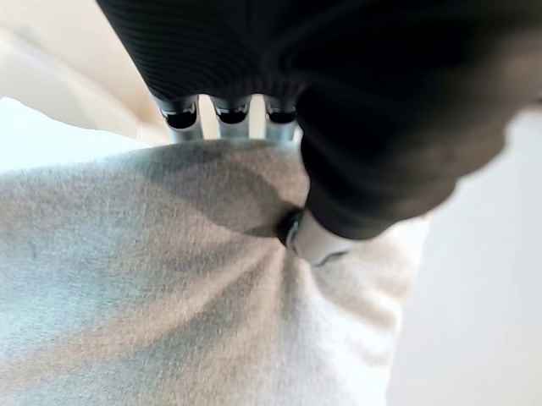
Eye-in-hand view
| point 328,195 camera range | 2.8 inches |
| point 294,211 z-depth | 4.8 inches |
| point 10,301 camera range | 3.8 inches |
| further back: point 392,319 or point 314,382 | Point 392,319 |
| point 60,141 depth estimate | 4.9 inches |
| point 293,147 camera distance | 4.8 inches |
